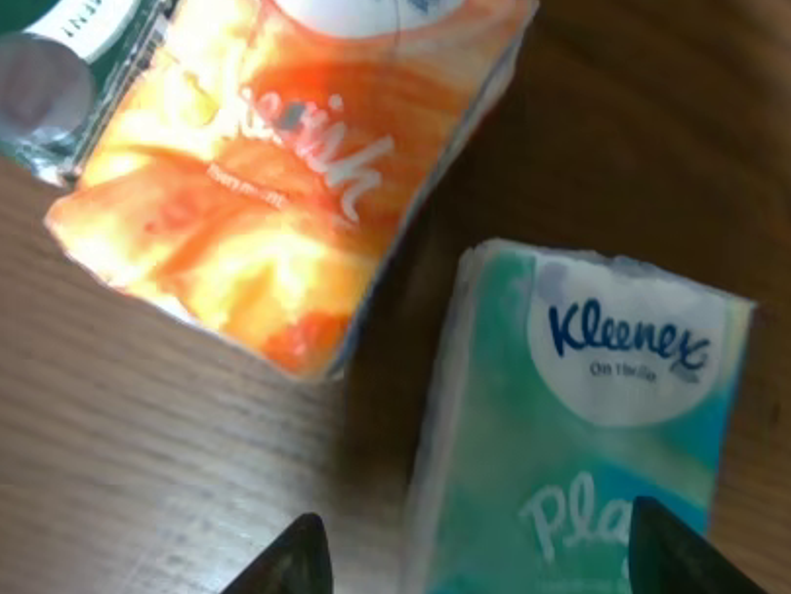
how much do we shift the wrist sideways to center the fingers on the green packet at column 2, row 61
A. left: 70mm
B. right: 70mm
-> A. left: 70mm
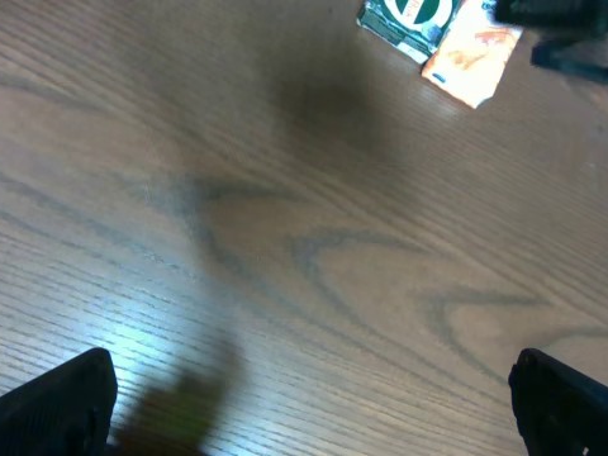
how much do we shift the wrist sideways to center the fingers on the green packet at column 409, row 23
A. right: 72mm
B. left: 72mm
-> A. right: 72mm
